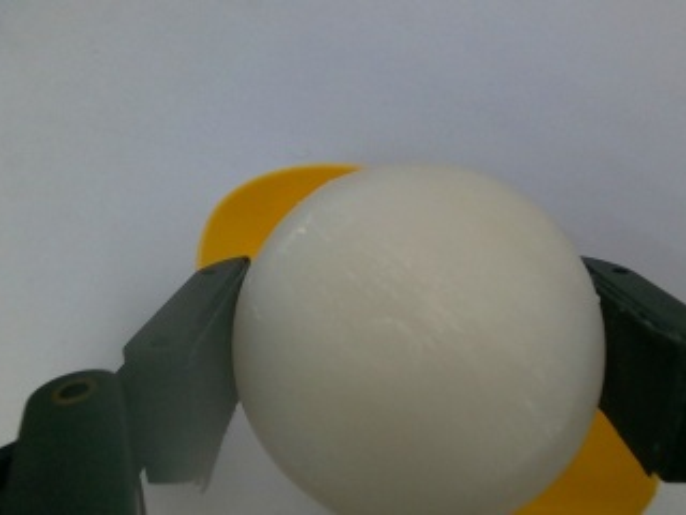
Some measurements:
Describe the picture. A dark two-fingered gripper holds a smooth off-white ball above a yellow object with rounded corners on a pale surface.
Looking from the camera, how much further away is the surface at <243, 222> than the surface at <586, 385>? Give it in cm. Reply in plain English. Compared with the surface at <586, 385>, the surface at <243, 222> is farther from the lens by 7.6 cm.
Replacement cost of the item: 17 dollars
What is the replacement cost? 17 dollars
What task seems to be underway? The gripper seems to be picking up or placing a round object.
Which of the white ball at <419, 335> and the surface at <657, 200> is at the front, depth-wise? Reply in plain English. Between the white ball at <419, 335> and the surface at <657, 200>, the one closer to the camera is the white ball at <419, 335>.
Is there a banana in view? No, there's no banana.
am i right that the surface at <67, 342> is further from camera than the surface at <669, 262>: yep
